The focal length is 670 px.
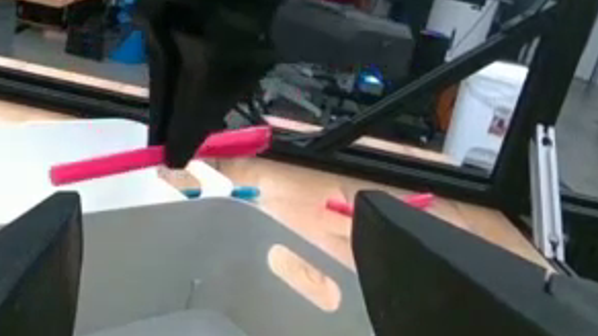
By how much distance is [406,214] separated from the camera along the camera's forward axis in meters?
0.100

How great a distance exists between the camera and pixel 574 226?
0.832 m

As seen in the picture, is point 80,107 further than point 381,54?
Yes

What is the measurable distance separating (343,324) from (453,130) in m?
3.837

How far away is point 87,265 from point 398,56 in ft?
0.695

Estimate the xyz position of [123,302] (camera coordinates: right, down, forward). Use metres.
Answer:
(-0.107, 0.082, 0.401)

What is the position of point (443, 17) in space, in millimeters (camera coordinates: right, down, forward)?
(859, -932, 4265)

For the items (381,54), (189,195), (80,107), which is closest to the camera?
(381,54)

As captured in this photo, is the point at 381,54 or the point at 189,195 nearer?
the point at 381,54

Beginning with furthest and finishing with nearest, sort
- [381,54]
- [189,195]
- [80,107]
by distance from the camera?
1. [80,107]
2. [189,195]
3. [381,54]

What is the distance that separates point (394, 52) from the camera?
0.892ft

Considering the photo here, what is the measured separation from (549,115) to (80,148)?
0.542 meters

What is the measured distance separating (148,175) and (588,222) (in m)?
0.546

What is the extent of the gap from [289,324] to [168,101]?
16.9cm

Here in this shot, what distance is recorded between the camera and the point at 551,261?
2.397 ft

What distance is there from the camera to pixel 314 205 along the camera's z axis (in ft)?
2.268

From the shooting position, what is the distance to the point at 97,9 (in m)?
2.311

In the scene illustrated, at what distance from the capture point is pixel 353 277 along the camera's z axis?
0.388 metres

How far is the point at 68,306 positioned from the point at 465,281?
0.173ft

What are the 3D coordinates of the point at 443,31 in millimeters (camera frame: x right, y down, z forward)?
(858, -844, 4272)

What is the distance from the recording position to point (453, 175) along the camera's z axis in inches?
33.69

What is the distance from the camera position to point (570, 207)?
831 mm
